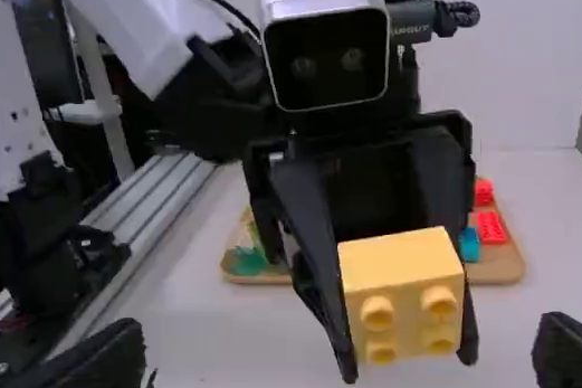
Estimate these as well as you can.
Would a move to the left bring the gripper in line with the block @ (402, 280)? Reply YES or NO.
NO.
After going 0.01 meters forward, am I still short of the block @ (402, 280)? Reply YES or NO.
YES.
